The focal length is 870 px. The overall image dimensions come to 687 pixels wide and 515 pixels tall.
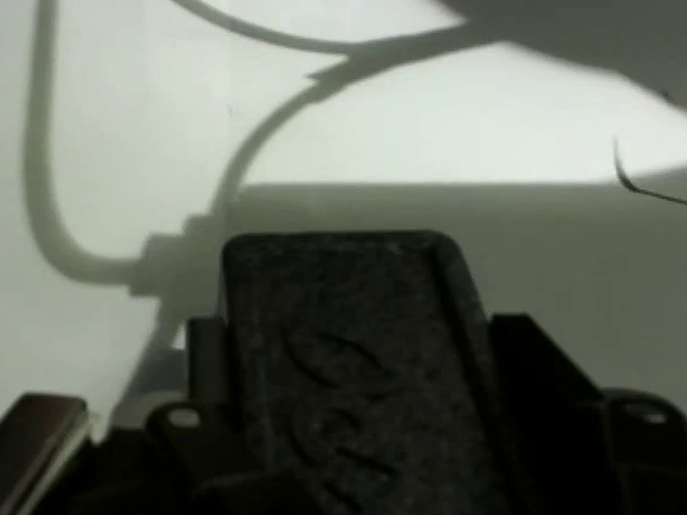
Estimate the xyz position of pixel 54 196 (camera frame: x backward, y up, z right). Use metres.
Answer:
(-0.244, 0.018, -0.084)

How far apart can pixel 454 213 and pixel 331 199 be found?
0.036 meters

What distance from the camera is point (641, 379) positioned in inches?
8.65

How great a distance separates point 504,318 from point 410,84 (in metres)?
0.155

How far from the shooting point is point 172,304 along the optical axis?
0.219m

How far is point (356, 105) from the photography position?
11.55 inches

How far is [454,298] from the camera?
0.165m

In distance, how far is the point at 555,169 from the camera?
279 millimetres

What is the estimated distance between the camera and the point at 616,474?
4.32 inches

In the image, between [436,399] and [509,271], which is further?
[509,271]

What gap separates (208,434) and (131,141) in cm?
16.9

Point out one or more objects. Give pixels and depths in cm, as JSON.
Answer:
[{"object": "dark grey block", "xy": [368, 390], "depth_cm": 14.8}]

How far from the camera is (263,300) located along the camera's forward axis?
0.160m

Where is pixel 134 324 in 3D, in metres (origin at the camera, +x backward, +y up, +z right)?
(-0.212, -0.017, -0.053)

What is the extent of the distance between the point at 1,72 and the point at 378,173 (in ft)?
0.438

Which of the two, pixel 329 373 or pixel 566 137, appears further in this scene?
pixel 566 137

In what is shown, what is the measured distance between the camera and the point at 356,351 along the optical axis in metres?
0.154

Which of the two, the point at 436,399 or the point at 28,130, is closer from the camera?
the point at 436,399
